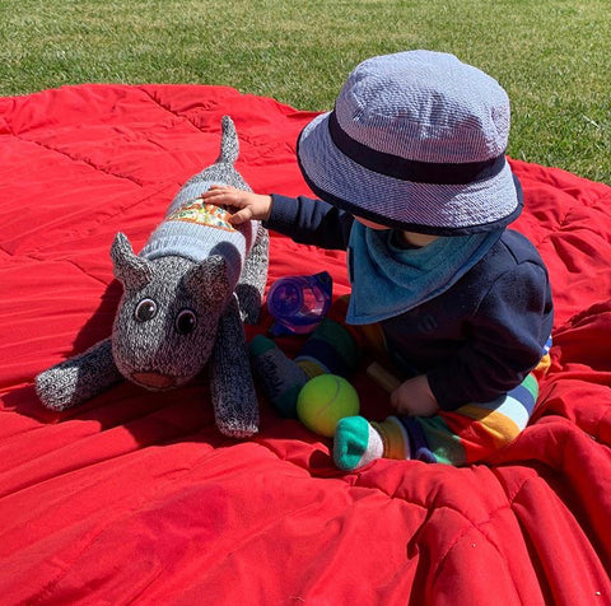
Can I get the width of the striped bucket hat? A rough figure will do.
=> 204 mm.
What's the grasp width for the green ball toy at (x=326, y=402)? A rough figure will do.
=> 69 mm.
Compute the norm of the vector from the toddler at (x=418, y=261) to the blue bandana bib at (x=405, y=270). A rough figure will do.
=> 21 mm.
